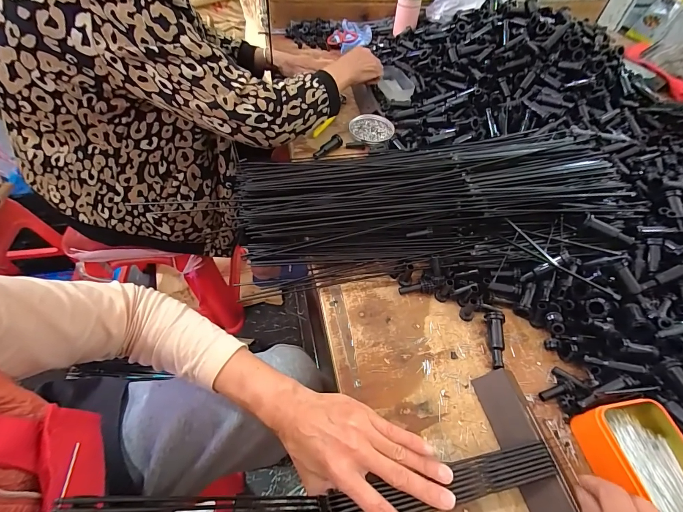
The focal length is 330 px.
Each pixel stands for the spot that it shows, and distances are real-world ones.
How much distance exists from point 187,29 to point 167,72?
0.068 meters

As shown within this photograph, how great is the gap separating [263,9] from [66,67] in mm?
1361

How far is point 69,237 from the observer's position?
0.785 m

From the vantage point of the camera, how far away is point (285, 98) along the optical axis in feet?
1.750

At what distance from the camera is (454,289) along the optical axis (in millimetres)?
434

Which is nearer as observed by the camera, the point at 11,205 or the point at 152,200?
the point at 152,200

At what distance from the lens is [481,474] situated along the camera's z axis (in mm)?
309

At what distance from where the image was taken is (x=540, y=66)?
0.644m

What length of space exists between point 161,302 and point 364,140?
45.3 cm

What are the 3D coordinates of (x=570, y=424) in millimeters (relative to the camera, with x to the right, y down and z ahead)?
(249, 183, 353)

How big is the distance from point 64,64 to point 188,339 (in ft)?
1.503

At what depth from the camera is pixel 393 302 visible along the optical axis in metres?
0.439

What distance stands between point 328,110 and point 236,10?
1.695 metres

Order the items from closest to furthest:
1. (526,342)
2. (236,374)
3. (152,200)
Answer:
(236,374) < (526,342) < (152,200)

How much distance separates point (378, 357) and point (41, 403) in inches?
11.87

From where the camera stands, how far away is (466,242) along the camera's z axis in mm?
460

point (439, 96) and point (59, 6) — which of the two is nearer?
point (59, 6)

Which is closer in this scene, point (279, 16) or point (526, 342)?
point (526, 342)

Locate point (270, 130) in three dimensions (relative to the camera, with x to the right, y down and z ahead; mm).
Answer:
(-115, -203, 529)

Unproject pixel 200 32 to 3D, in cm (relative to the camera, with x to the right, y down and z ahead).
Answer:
(-21.5, -34.0, 50.0)

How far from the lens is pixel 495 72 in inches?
26.31

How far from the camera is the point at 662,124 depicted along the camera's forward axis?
0.659m

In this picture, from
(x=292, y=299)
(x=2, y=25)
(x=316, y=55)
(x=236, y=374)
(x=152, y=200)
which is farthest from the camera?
(x=292, y=299)
